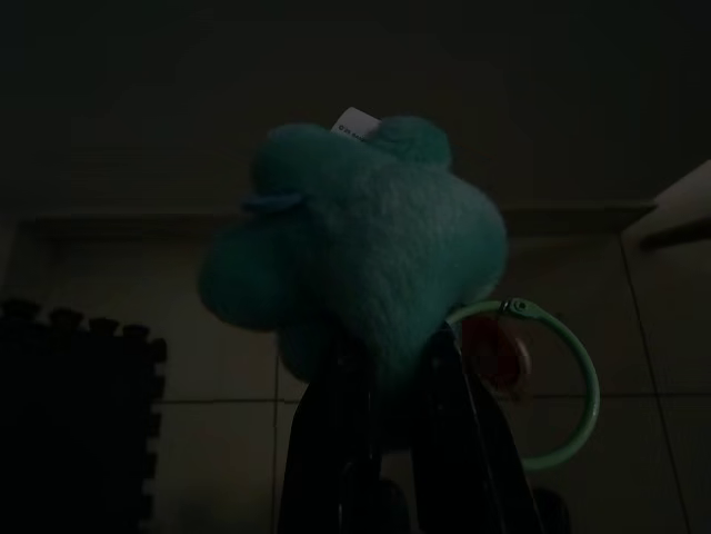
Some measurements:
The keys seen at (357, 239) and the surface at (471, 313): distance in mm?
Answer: 34
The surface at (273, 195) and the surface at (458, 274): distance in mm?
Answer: 48
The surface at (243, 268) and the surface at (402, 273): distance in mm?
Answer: 42
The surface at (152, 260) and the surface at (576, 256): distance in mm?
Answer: 745
